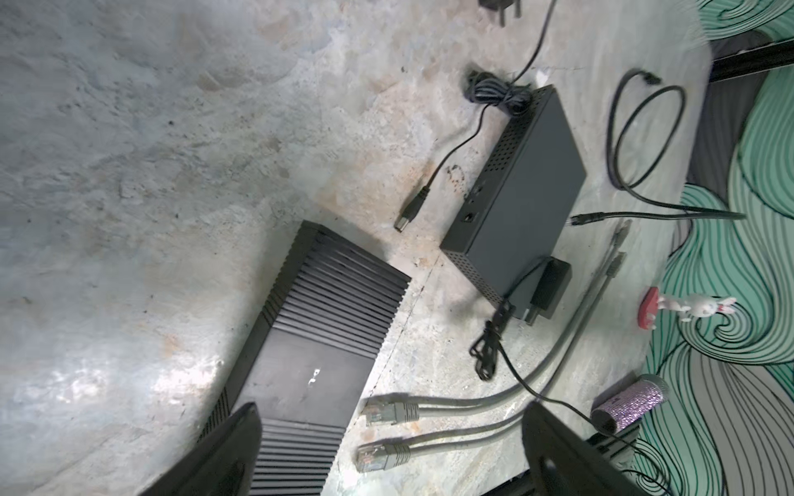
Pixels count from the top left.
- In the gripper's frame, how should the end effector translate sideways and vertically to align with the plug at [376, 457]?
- left: 0.3 in, down: 4.8 in
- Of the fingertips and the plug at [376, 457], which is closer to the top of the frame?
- the fingertips
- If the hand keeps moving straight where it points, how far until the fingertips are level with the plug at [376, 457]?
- 2.2 in
